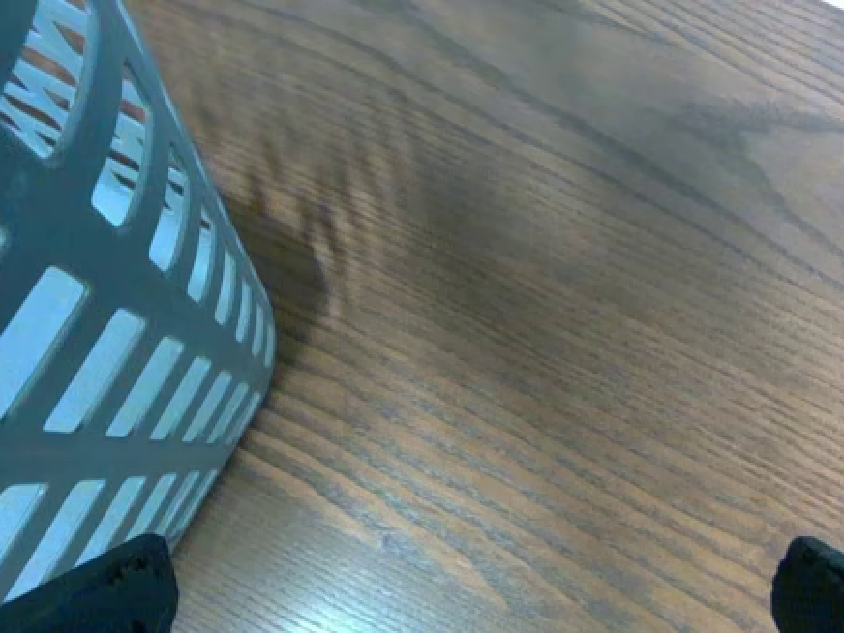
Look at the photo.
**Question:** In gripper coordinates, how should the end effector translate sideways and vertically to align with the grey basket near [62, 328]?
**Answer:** Left by 64 mm; up by 32 mm

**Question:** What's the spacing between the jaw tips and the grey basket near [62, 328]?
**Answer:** Around 74 mm

